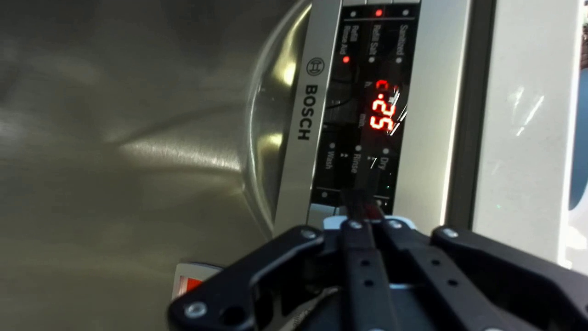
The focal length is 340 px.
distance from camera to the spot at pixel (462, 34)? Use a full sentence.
The picture puts the spot at pixel (462, 34) at a depth of 7.1 in.
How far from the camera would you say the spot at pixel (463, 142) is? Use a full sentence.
The z-distance from the camera to the spot at pixel (463, 142) is 7.1 in.
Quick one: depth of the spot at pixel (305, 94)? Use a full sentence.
The camera sees the spot at pixel (305, 94) at a depth of 8.0 in.
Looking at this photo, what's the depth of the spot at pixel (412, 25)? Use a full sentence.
From the viewpoint of this photo, the spot at pixel (412, 25) is 7.4 in away.
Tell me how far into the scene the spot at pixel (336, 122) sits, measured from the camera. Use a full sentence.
Seen from the camera, the spot at pixel (336, 122) lies at a depth of 7.6 in.
